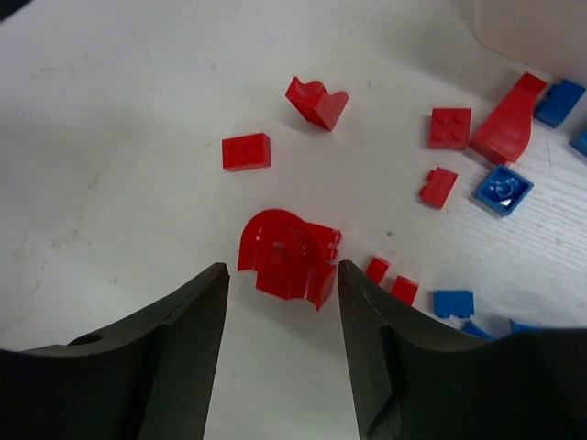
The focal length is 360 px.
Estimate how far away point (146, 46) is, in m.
0.22
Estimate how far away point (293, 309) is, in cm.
18.0
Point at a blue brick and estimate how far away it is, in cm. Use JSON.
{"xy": [504, 188], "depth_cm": 14.7}
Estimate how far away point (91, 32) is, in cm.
23.5
